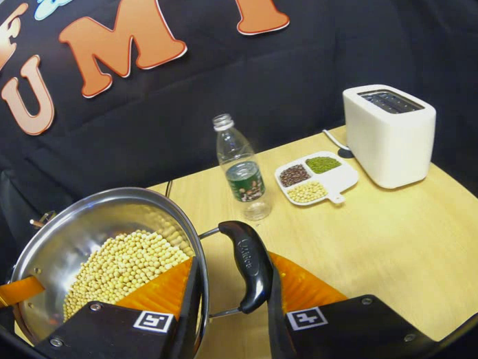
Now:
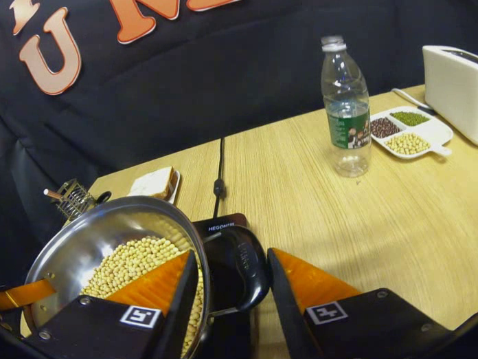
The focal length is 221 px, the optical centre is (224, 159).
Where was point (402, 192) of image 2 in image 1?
[293, 233]
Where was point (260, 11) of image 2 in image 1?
[199, 65]
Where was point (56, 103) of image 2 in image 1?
[35, 141]
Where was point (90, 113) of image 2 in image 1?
[64, 154]
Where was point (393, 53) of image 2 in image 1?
[328, 91]
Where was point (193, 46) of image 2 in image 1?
[143, 100]
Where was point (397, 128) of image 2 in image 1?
[307, 175]
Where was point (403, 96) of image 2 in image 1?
[329, 138]
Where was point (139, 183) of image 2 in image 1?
hidden
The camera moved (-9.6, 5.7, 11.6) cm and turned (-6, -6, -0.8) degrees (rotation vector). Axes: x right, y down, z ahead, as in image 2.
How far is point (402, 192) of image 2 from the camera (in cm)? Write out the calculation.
Same point in image 1: (293, 233)
Lens distortion: too large to triangulate
Depth by eye ≈ 23.2 cm
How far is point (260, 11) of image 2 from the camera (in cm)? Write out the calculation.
Same point in image 1: (199, 65)
Lens distortion: too large to triangulate
Depth by eye ≈ 42.6 cm
